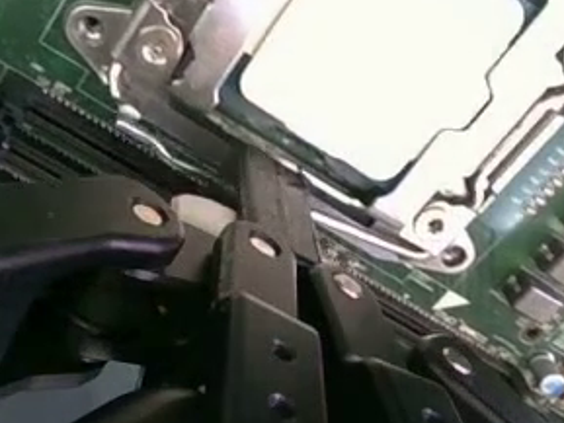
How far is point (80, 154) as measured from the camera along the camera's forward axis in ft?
0.526

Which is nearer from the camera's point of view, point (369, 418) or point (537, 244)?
point (369, 418)

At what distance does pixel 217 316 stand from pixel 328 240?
8.2 cm

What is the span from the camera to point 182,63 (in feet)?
0.492

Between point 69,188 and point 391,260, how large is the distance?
0.311ft

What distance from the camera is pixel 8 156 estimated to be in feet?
0.510

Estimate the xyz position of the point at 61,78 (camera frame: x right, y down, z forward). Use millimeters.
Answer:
(-45, -27, 154)

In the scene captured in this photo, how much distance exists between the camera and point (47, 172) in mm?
159

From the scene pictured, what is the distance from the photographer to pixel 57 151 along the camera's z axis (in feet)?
0.527

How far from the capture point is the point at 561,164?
176 millimetres

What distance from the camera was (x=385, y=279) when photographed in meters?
0.185

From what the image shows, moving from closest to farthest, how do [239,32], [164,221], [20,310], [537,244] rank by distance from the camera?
[20,310] < [164,221] < [239,32] < [537,244]

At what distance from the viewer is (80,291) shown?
0.104 m

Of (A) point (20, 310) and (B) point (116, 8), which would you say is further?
(B) point (116, 8)

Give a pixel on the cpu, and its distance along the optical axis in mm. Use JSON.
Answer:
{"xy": [385, 39], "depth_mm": 149}

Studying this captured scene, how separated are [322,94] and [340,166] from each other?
19mm

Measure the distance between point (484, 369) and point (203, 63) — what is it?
0.075m

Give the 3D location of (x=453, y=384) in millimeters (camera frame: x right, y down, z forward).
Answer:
(25, 25, 114)
